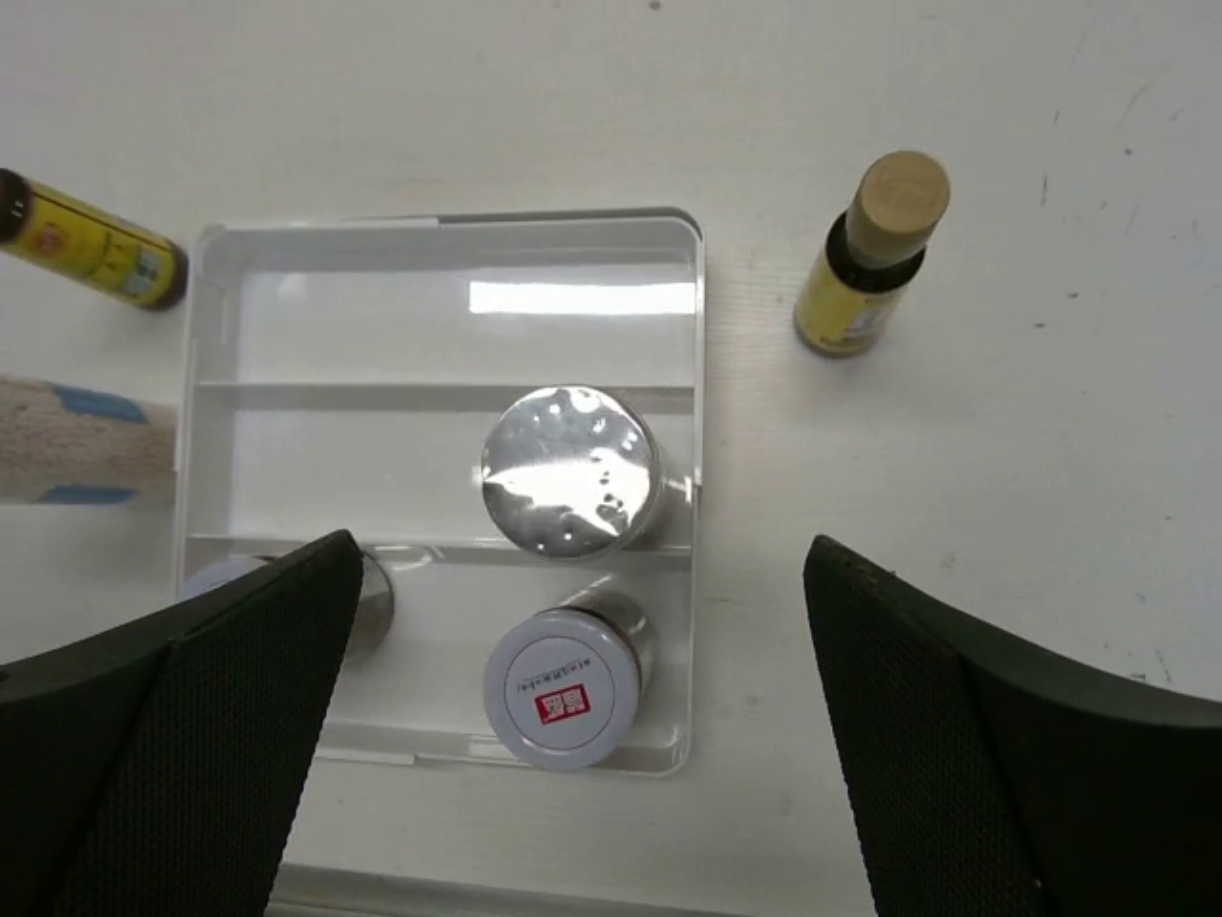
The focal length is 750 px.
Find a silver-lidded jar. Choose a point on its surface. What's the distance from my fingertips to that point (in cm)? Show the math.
Where the fingertips would meet: at (579, 553), depth ≈ 14.9 cm
Silver-lidded jar: at (568, 470), depth ≈ 24.1 cm
Ahead = object depth - fingertip depth = 24.1 - 14.9 = 9.2 cm
Right of the fingertips ≈ -0.8 cm
Down from the fingertips ≈ -1.6 cm
Straight-line distance = √(ahead² + right² + down²) = √(9.2² + (-0.8)² + (-1.6)²) = 9.4 cm
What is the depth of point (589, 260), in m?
0.400
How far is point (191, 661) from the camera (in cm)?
9.1
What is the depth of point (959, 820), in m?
0.084
